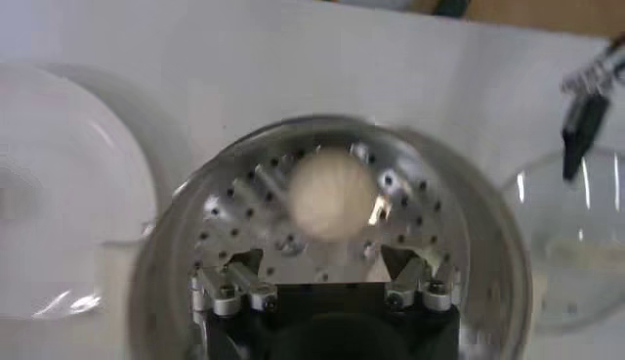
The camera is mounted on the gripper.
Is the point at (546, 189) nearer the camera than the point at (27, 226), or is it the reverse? The point at (27, 226)
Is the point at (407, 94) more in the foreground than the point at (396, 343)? Nope
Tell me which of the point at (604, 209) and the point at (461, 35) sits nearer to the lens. The point at (461, 35)
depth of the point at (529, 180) About 48.6 centimetres
